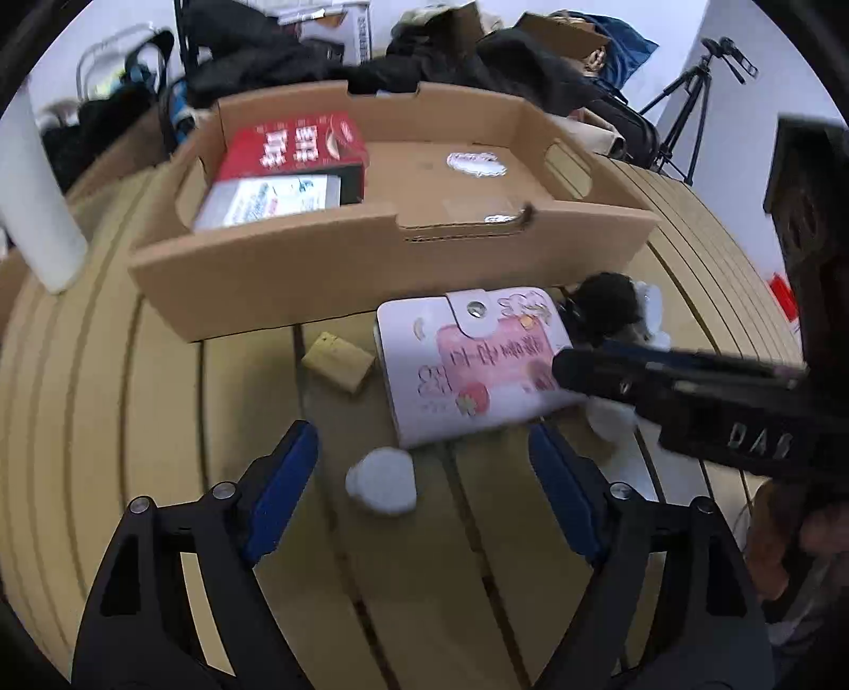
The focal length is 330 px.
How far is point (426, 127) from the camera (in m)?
0.276
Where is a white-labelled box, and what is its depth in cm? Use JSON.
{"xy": [271, 199], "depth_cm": 15.1}
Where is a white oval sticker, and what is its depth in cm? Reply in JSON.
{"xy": [475, 165], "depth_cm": 27.8}
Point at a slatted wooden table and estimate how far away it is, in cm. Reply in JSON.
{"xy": [159, 425], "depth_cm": 12.4}
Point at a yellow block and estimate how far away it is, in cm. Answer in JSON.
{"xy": [340, 361], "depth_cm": 15.5}
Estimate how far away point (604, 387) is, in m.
0.107
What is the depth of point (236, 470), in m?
0.123
